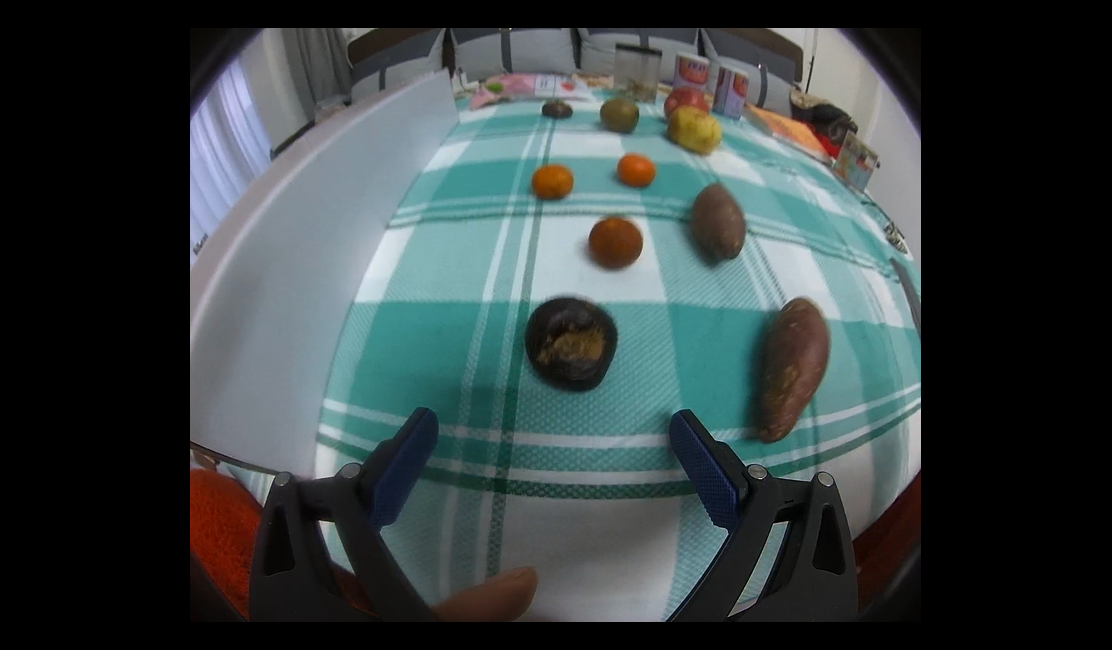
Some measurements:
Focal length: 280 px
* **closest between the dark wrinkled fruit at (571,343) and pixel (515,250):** the dark wrinkled fruit at (571,343)
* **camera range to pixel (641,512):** 9.6 cm
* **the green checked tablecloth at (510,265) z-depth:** 16.8 cm
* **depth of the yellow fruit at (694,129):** 21.8 cm
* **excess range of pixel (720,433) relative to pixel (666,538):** 2.1 cm
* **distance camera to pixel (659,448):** 11.0 cm
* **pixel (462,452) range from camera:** 11.5 cm
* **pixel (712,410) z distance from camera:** 11.5 cm
